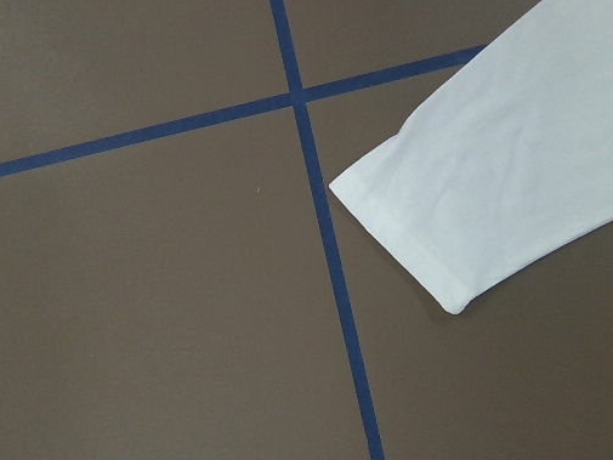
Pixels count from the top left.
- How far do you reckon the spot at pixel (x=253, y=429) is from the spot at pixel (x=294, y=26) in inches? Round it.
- 12 inches
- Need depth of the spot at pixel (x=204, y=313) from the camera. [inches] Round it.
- 16 inches
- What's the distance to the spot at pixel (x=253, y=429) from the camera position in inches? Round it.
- 16 inches
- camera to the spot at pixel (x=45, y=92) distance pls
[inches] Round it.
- 17 inches
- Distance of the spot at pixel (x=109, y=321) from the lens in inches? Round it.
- 17 inches
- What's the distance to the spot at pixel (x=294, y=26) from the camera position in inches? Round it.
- 16 inches
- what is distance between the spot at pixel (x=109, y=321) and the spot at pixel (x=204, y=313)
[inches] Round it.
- 3 inches
